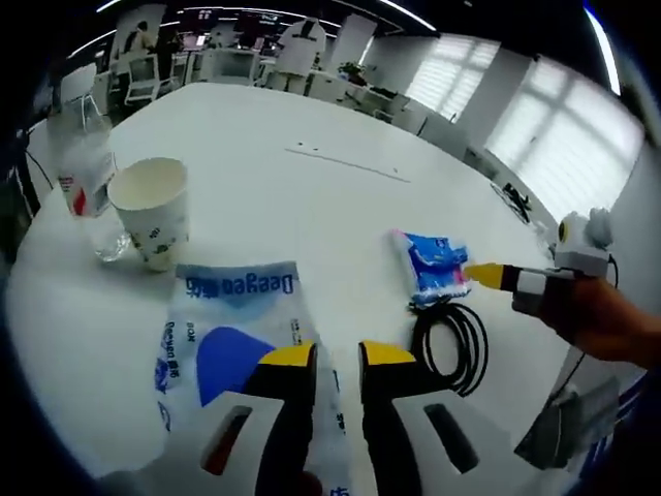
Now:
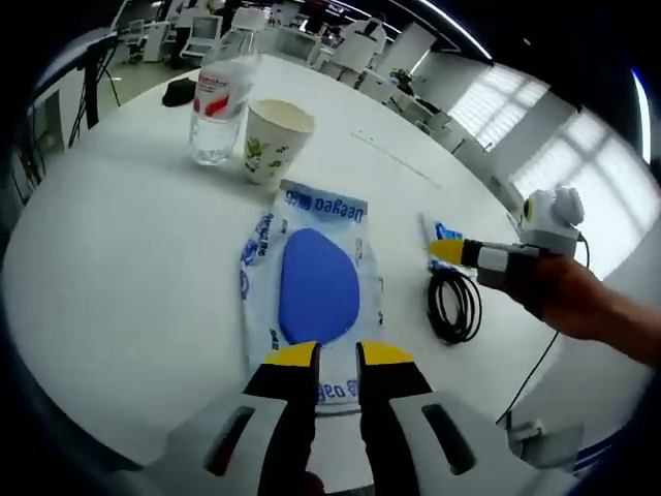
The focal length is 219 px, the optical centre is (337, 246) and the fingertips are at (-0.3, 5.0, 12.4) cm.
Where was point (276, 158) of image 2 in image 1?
[157, 243]
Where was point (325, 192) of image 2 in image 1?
[231, 269]
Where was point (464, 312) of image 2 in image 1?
[466, 351]
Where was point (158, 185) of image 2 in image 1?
[61, 307]
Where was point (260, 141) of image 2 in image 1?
[131, 231]
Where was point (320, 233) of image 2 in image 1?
[236, 328]
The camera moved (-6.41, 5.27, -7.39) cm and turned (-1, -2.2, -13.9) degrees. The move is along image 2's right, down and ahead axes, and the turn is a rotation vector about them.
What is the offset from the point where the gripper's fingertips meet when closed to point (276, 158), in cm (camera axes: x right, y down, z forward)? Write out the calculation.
Match in image 1: (157, 243)
Lens distortion: too large to triangulate
Depth by eye ≈ 20.1 cm
Right of the camera ≈ -6.1 cm
Down from the camera ≈ -8.8 cm
Offset = (right, down, depth) − fingertips = (-6.1, -8.8, 20.1) − (-0.3, 5.0, 12.4) = (-5.8, -13.8, 7.7) cm
Would the fingertips close on that exact spot? no
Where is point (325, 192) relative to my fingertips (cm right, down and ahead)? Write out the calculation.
Match in image 1: (231, 269)
Lens distortion: too large to triangulate
Depth by eye ≈ 23.2 cm
Right of the camera = (x − centre x) × depth ÷ focal length = (325 − 337) × 23.2 ÷ 219 = -1.3 cm
Down from the camera = (y − centre y) × depth ÷ focal length = (192 − 246) × 23.2 ÷ 219 = -5.7 cm
Offset = (right, down, depth) − fingertips = (-1.3, -5.7, 23.2) − (-0.3, 5.0, 12.4) = (-1.0, -10.7, 10.8) cm
Would the fingertips close on that exact spot? no
